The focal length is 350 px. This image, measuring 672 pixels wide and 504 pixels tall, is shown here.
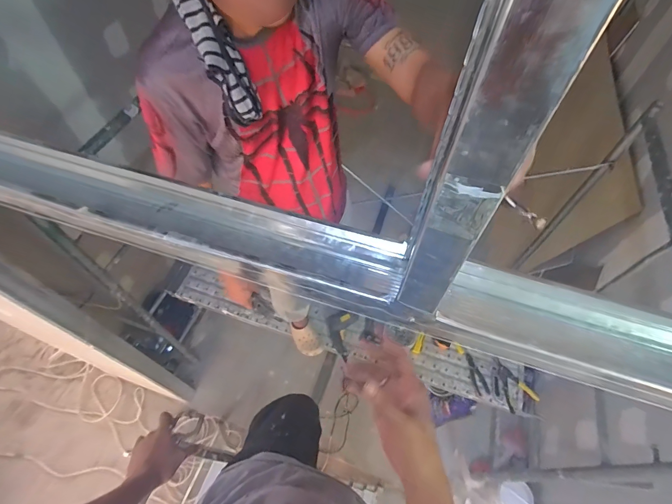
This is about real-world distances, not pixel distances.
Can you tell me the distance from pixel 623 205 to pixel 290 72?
1.694 m

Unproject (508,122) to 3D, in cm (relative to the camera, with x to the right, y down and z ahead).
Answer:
(7.2, -5.4, 14.7)

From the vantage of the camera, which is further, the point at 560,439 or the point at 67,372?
the point at 67,372

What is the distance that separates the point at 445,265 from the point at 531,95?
126 mm

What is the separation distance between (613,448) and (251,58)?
1.763 meters

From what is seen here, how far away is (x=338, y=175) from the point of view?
34.32 inches

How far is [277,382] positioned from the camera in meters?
2.216

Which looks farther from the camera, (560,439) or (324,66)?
(560,439)

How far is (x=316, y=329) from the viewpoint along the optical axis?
1582mm

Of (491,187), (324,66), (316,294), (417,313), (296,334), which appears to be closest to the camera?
(491,187)

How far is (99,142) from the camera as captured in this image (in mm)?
1139

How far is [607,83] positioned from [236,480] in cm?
273.3

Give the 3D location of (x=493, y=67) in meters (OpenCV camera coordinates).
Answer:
(0.059, -0.069, 0.132)

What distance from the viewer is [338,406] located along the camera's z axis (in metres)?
2.038

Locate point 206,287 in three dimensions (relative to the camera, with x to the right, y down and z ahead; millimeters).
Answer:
(-634, 174, 1721)

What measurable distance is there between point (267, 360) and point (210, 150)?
1.752 m

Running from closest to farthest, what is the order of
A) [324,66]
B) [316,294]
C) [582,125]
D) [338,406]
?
1. [316,294]
2. [324,66]
3. [338,406]
4. [582,125]

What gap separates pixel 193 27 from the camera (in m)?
0.527

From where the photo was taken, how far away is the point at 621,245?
1.599 m

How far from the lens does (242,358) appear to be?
2189 millimetres

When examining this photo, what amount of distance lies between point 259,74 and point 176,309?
2113 millimetres

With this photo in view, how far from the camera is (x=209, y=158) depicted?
76.1 cm

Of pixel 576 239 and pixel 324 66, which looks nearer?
pixel 324 66
